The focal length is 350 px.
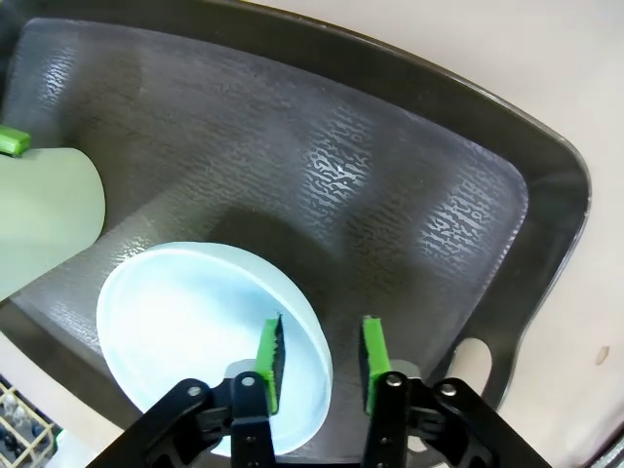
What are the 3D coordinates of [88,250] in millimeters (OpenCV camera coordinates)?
(-149, 6, 202)

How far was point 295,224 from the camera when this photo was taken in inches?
6.68

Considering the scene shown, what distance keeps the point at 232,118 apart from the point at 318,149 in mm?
44

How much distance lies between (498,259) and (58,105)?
27.3cm

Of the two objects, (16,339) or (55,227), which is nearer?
(55,227)

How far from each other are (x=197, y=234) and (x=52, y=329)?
0.625ft

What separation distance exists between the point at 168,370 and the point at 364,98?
0.533ft

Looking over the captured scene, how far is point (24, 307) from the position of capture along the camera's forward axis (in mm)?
242

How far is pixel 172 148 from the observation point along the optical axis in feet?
0.555

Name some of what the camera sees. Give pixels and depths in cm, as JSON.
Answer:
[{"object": "light blue bowl", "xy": [186, 332], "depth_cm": 16.6}]

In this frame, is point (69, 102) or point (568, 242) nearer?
point (568, 242)

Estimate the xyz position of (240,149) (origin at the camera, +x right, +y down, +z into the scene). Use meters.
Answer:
(-0.035, -0.043, 0.163)

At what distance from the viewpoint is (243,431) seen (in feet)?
0.261

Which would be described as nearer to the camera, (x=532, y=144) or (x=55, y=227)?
(x=532, y=144)

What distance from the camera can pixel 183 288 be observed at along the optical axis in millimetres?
159

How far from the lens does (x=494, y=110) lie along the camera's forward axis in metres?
0.118

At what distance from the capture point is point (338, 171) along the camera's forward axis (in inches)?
6.23

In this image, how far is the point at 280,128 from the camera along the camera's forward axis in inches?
6.16
